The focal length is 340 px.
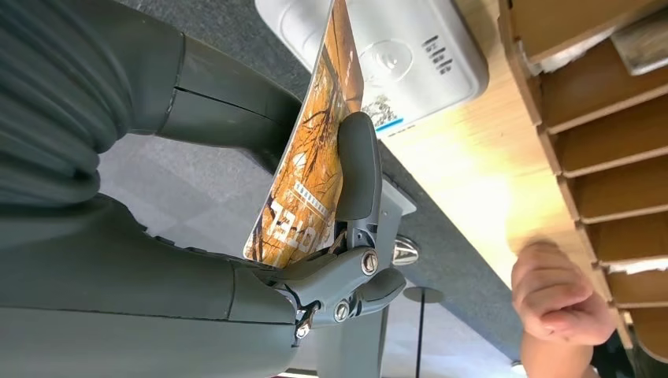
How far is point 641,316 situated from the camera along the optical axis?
0.19m

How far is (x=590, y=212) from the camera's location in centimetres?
15.9

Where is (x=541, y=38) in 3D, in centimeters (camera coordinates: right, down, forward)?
(8.9, -6.6, 14.3)

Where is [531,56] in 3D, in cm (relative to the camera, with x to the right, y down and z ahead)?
(8.4, -5.8, 14.2)

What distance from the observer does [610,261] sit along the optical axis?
166 millimetres

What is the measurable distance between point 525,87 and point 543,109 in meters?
0.02

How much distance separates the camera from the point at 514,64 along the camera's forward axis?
0.14 meters

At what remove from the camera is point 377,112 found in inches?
9.21

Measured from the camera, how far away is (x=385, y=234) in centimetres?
149.1

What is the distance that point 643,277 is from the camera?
175 mm

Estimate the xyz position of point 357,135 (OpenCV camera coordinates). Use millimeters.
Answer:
(9, -22, 132)

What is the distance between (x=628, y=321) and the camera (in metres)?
0.19

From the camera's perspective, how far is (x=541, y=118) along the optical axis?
0.487 ft
